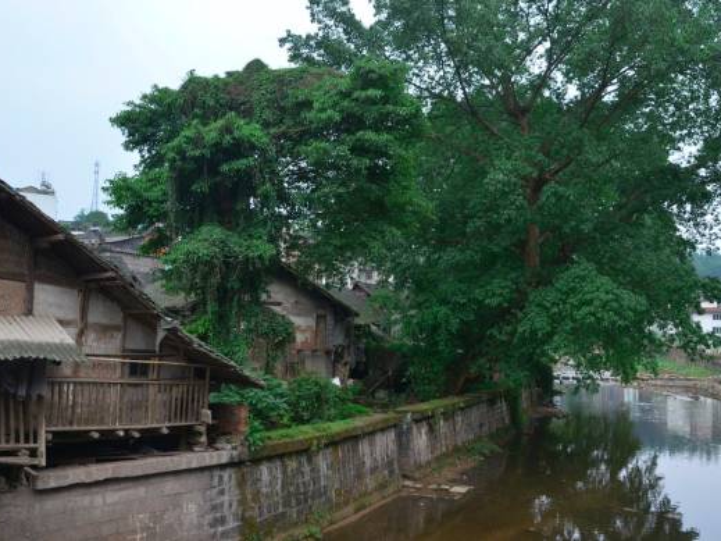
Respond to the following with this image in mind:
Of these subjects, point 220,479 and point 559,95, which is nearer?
point 220,479

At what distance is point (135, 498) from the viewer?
13.1 metres

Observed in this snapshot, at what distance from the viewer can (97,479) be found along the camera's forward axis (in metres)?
12.4

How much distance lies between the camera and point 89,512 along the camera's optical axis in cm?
1228

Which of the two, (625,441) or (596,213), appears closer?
(596,213)

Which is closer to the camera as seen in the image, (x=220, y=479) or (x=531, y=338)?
(x=220, y=479)

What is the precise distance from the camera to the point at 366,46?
28.6 m

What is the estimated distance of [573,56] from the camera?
25.9 m

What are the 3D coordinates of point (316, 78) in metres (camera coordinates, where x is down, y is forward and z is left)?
(-5.78, 21.88, 1.34)

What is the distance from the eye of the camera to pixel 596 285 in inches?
939

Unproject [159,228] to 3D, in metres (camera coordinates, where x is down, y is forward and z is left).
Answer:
(-1.21, 21.22, 5.83)

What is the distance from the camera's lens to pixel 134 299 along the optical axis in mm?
13818

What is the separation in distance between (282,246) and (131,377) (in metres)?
9.19

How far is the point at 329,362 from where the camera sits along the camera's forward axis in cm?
3106

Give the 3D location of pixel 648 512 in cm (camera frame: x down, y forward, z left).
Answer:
(701, 2069, -834)

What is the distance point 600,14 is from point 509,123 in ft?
20.2

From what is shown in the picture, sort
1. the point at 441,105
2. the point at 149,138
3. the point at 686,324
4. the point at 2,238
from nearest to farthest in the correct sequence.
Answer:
the point at 2,238 → the point at 149,138 → the point at 686,324 → the point at 441,105

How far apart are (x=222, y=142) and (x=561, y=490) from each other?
15248 mm

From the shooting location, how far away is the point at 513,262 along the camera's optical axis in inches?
1149

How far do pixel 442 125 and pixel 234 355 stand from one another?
15257 mm

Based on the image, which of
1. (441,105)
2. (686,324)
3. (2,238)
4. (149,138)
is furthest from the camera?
(441,105)

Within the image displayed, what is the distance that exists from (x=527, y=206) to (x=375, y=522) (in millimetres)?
13092

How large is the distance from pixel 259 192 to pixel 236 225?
1.59m
